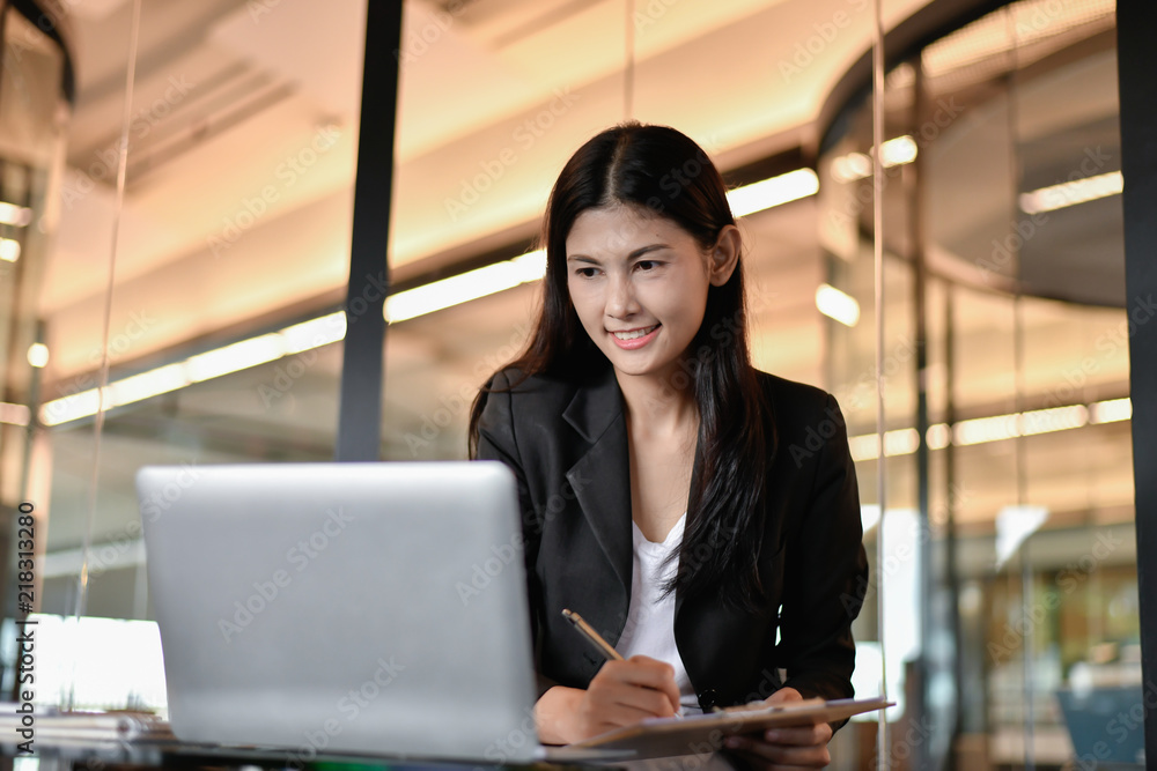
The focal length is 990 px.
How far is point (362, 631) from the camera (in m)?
0.793
